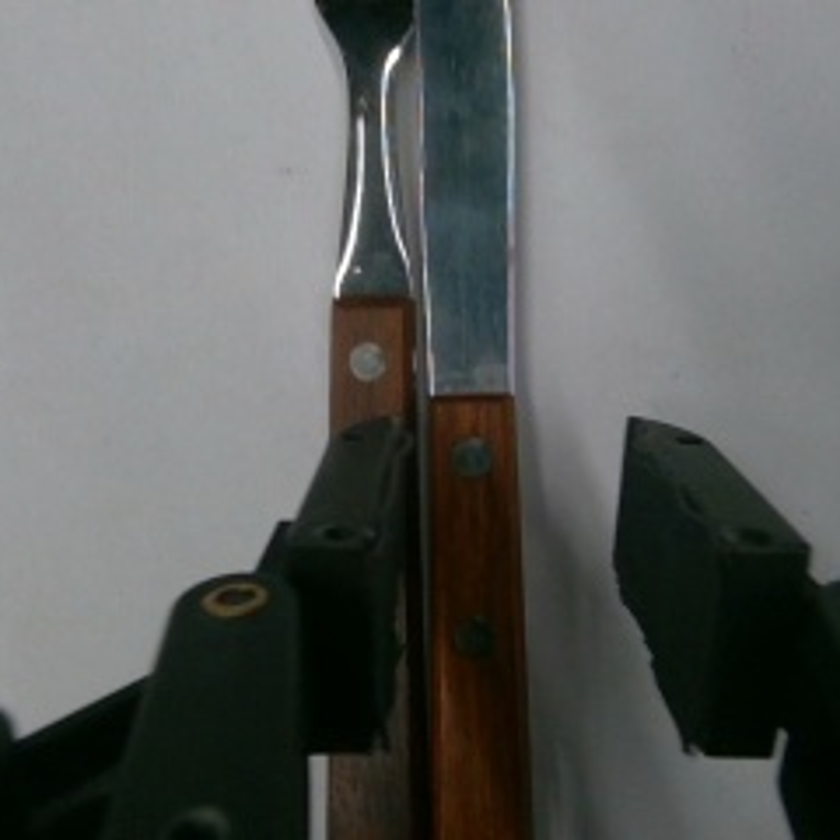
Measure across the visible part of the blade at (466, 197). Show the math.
True size: about 1.4 cm
Endpoints: (424, 198), (512, 196)
Apparent size = sqrt((512 - 424)^2 + (198 - 196)^2) = 88 px
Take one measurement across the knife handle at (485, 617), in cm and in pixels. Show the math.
True size: about 1.1 cm
Endpoints: (431, 619), (522, 616)
Apparent size = sqrt((522 - 431)^2 + (619 - 616)^2) = 91 px
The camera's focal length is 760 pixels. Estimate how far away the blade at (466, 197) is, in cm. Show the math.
Depth = focal length * true size / apparent size = 760 * 1.4 / 88 = 12.1 cm
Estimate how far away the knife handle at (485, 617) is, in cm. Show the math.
Depth = focal length * true size / apparent size = 760 * 1.1 / 91 = 9.2 cm
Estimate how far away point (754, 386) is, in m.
0.119
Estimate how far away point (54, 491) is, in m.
0.129
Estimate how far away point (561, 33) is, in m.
0.122
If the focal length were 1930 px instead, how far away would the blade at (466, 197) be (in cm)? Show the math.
Depth = focal length * true size / apparent size = 1930 * 1.4 / 88 = 30.7 cm
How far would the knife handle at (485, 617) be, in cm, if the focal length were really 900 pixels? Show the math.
Depth = focal length * true size / apparent size = 900 * 1.1 / 91 = 10.9 cm
